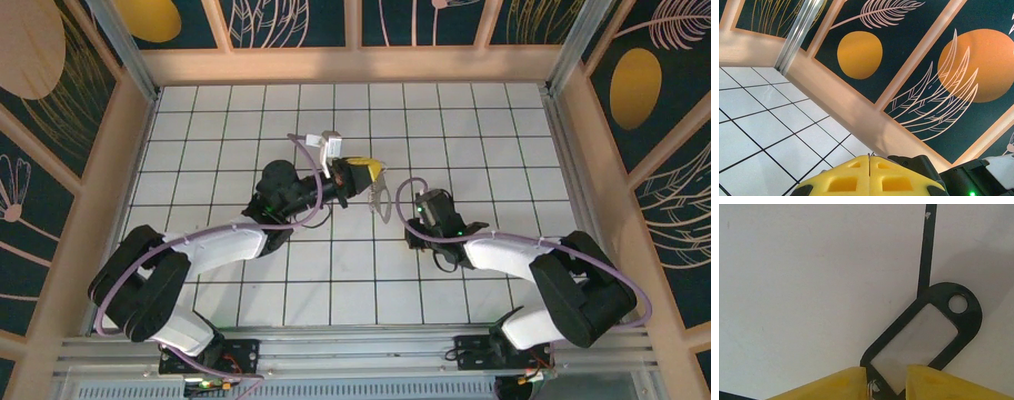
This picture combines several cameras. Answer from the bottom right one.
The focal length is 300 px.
- Depth of the keys located at <923, 339> from the viewer?
a) 4 inches b) 1 inch c) 2 inches d) 7 inches
- a
- aim check on the keys located at <923, 339>, tolerance 1 inch
a) No b) Yes
- b
